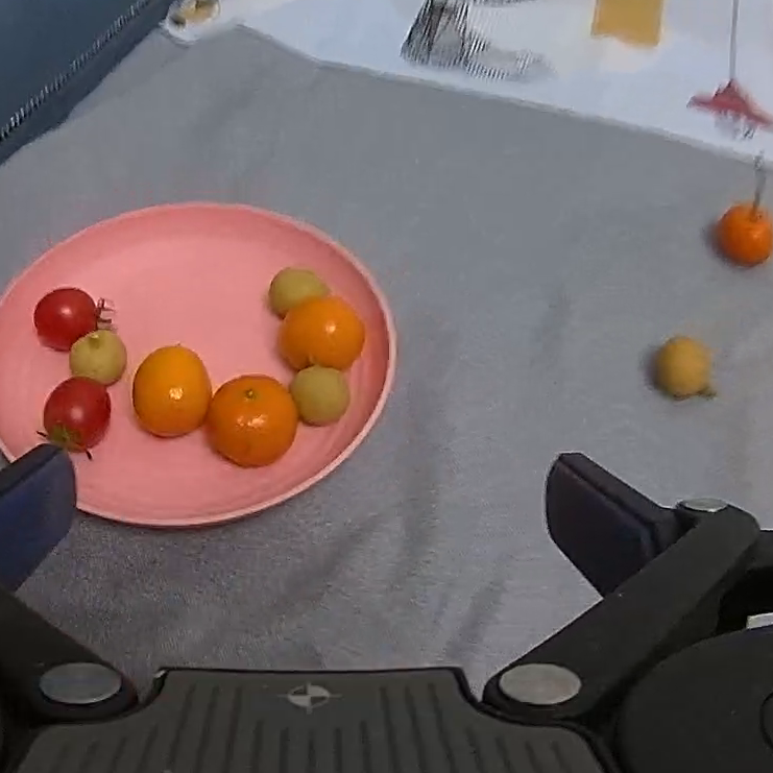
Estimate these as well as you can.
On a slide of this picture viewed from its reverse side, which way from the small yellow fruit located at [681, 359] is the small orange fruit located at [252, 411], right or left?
Right.

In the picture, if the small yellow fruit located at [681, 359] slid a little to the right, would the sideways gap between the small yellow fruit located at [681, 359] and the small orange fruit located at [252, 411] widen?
Yes.

